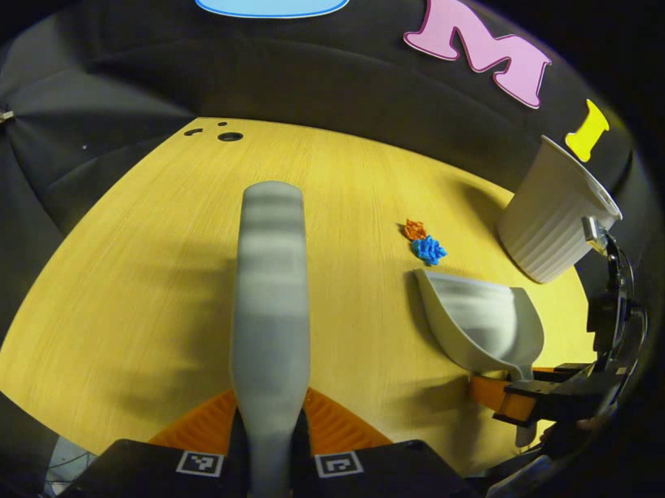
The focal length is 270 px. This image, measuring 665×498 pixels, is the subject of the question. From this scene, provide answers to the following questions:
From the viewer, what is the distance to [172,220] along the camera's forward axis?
287 millimetres

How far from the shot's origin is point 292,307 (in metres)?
0.116

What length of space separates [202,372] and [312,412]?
0.126m

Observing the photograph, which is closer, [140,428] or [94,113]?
[140,428]

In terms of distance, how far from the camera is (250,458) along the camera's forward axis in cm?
7.6

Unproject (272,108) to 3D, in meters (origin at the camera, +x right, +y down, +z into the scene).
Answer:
(-0.114, -0.377, 0.519)

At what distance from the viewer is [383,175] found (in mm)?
496

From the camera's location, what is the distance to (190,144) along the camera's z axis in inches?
17.09

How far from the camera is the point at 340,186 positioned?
1.400 feet

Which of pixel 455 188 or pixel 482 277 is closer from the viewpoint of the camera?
pixel 482 277

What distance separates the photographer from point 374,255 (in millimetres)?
337

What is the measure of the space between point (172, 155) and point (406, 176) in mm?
468

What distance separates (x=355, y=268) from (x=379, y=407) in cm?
18.0

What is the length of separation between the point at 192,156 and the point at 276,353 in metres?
0.451

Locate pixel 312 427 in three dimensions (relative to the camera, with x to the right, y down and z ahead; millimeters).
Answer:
(-3, 89, 90)

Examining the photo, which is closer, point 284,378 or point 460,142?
point 284,378

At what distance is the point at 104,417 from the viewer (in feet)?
0.355

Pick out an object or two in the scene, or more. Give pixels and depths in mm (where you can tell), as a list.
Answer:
- trash [424,243]: 357 mm
- desk [128,299]: 197 mm
- dustpan [478,323]: 287 mm
- broom [270,299]: 114 mm
- bin [552,217]
